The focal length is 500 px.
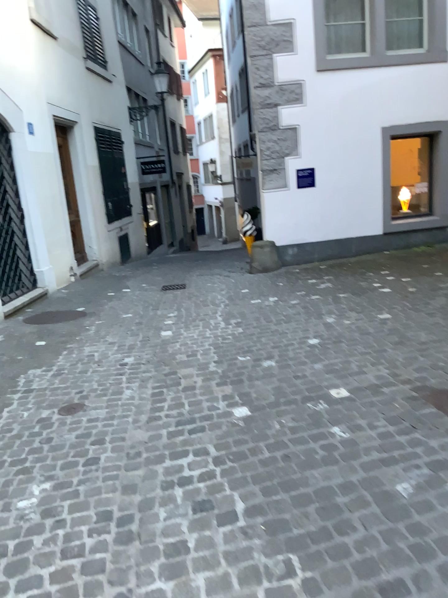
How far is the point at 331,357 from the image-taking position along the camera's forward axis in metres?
3.52

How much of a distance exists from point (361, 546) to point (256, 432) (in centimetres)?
96

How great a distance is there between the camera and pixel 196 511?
2.05 m

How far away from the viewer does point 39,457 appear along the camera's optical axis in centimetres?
261

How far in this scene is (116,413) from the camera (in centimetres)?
307

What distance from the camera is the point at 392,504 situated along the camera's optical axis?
1.90 meters

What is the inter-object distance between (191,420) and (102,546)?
3.36 ft

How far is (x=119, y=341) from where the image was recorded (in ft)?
15.0

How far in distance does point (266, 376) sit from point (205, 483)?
3.98 ft

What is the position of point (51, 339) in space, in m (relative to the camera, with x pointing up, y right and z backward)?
(-0.44, -1.65, -4.79)

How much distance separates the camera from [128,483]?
232 centimetres

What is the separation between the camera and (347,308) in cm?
470

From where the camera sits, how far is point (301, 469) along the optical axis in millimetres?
2223

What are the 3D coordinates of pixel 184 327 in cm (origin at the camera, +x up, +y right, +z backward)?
(-34, -38, -484)

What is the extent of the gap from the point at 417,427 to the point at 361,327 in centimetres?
171

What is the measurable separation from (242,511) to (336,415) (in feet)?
2.85

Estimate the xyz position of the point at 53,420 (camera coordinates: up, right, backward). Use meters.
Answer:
(-0.78, -1.03, -3.03)

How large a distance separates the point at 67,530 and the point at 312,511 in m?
0.99
